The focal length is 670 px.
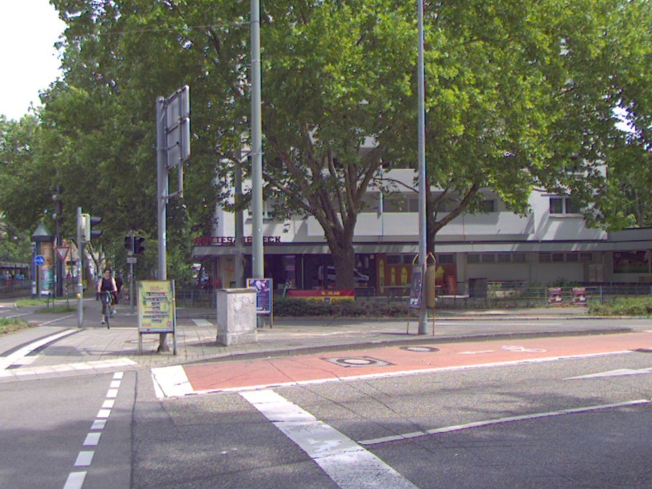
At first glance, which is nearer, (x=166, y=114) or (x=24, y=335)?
(x=166, y=114)

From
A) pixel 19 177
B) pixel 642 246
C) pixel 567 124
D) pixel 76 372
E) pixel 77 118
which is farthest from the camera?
pixel 19 177

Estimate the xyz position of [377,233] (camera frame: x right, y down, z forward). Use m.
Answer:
(3.25, -0.71, 44.78)

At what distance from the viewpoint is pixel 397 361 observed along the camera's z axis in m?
11.3

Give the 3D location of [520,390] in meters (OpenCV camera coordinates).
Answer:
(2.38, 1.74, 8.70)

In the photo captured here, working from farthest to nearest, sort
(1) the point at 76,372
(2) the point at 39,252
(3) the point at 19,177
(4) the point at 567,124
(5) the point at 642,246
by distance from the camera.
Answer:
(3) the point at 19,177 → (5) the point at 642,246 → (2) the point at 39,252 → (4) the point at 567,124 → (1) the point at 76,372

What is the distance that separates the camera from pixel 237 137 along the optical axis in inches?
1404

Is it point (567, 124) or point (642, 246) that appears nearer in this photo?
point (567, 124)

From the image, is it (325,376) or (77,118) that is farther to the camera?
(77,118)

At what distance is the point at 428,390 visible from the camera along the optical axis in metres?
8.58

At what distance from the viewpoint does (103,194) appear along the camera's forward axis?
156ft

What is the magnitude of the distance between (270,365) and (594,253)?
42.0 m

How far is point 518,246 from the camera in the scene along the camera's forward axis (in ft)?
156

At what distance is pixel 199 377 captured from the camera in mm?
9549

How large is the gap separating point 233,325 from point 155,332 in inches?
59.9

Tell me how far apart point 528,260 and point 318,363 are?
38.5 m

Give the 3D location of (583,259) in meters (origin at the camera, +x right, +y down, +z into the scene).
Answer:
(16.96, 1.02, 47.32)

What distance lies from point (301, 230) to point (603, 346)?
3076cm

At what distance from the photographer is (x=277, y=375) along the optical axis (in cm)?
997

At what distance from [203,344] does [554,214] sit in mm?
39825

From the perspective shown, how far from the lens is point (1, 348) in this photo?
12.0 m

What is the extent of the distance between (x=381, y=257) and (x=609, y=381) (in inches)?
1393

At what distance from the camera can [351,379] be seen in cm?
970
